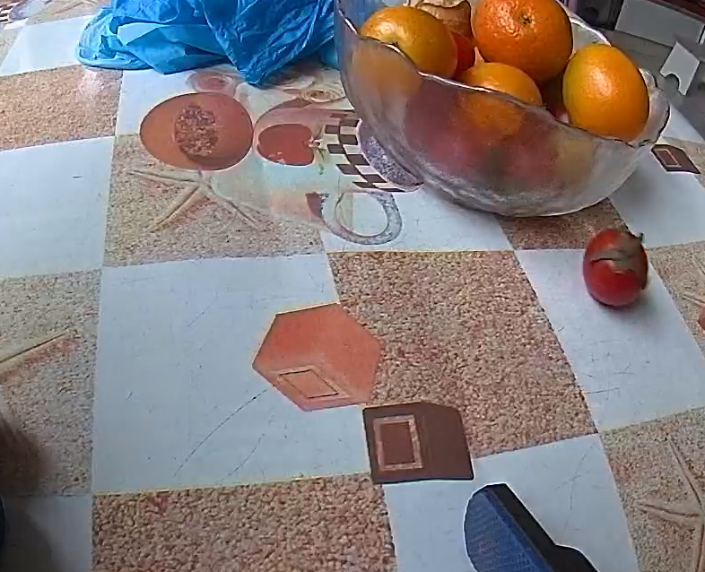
Guess how far the point at (x=215, y=309) is from the lens. Use millimeters.
Answer:
141
how far is the point at (x=499, y=325) from the point at (x=215, y=309) in real life
Use millimeters.
Answer:
79
Which has the larger distance to the camera, the point at (x=604, y=417) or the point at (x=552, y=13)?
Answer:
point at (x=552, y=13)
Can you estimate how far the point at (x=429, y=459) is from the point at (x=464, y=133)? Use millimeters.
Answer:
88
